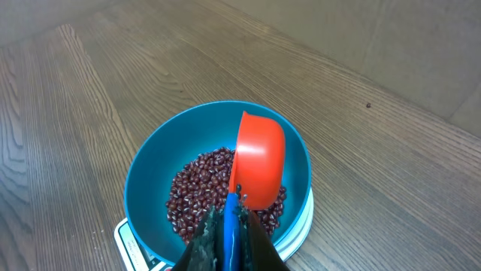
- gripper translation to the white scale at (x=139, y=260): Left: 108 mm, down: 161 mm, forward: 109 mm
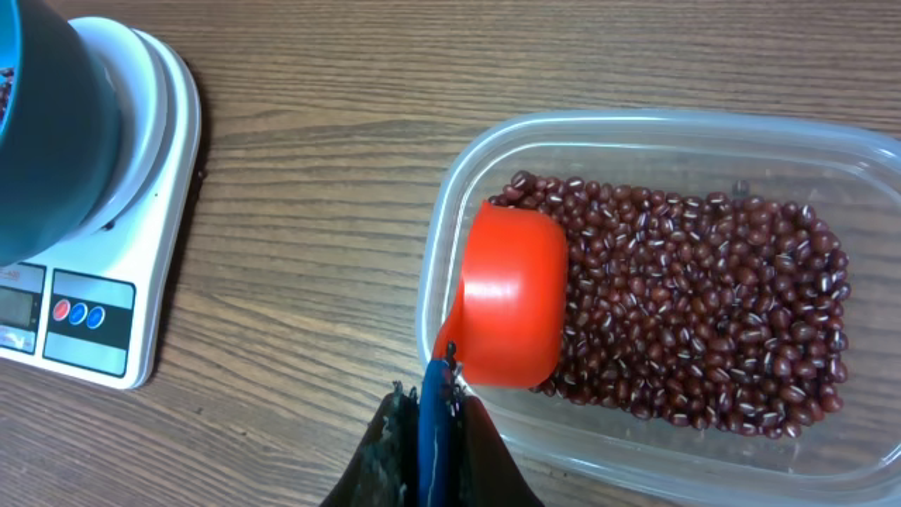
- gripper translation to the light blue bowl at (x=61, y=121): Left: 180 mm, up: 39 mm, forward: 144 mm
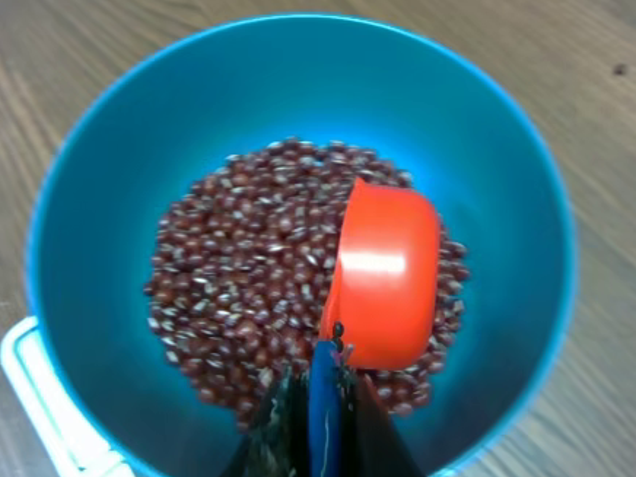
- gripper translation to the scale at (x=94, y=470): Left: 100 mm, down: 99 mm, forward: 61 mm
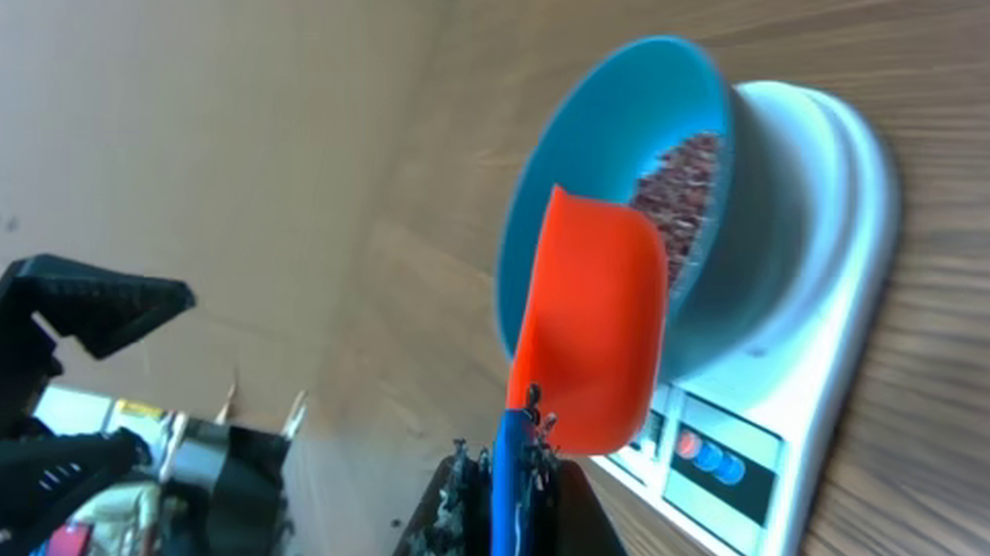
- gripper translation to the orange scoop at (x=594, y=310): Right: 13 mm, up: 0 mm, forward: 52 mm
